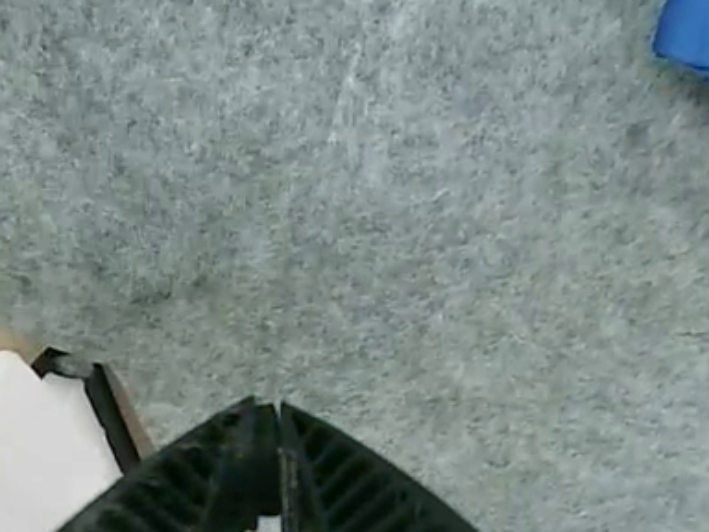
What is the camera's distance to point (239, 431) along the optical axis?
127 mm

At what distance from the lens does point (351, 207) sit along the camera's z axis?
0.703 feet

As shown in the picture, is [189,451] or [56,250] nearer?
[189,451]

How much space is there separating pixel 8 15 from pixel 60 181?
39 mm

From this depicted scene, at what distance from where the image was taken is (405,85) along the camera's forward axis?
0.669 feet

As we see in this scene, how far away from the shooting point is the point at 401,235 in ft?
0.711

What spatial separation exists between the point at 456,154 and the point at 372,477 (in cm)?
11.5

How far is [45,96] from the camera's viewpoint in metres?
0.199

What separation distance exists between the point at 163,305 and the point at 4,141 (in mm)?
55

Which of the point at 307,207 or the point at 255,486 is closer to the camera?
the point at 255,486

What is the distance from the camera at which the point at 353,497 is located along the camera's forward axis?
0.109 metres

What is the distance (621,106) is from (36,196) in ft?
0.476

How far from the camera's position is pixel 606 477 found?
246 millimetres

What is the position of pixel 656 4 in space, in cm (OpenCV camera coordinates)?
(7.0, -6.0, 20.2)

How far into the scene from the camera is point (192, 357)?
0.738 ft

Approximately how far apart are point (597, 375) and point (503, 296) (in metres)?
0.037

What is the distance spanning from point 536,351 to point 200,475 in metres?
0.137

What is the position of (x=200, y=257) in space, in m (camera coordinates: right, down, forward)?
(-0.040, -0.002, 0.216)

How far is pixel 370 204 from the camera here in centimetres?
21.4

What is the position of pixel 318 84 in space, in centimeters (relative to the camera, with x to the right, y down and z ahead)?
(-0.9, -4.3, 20.3)

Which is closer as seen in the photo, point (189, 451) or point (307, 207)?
point (189, 451)
